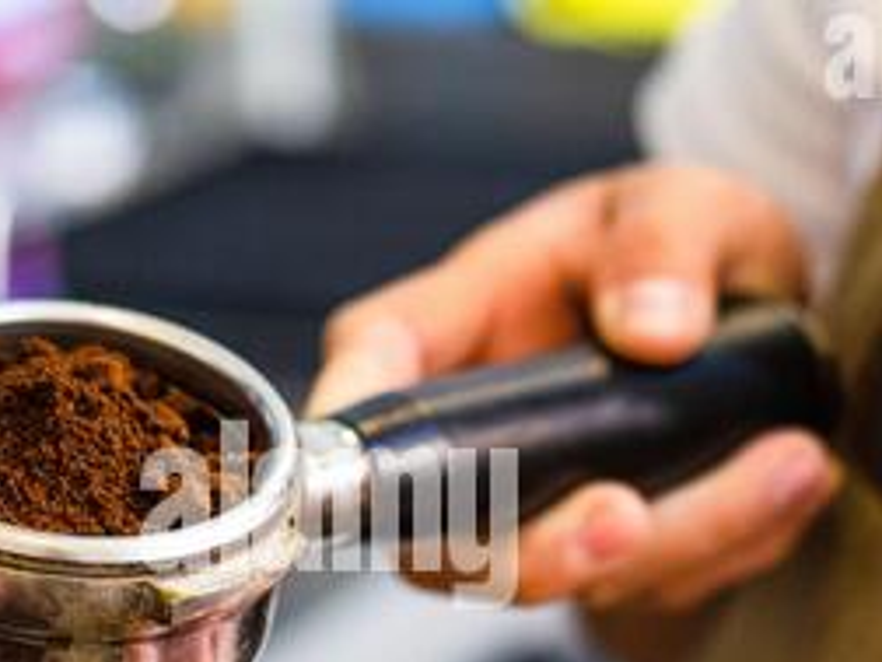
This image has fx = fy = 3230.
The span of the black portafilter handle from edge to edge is 2.7 cm.
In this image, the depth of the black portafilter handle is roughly 64.3 cm.
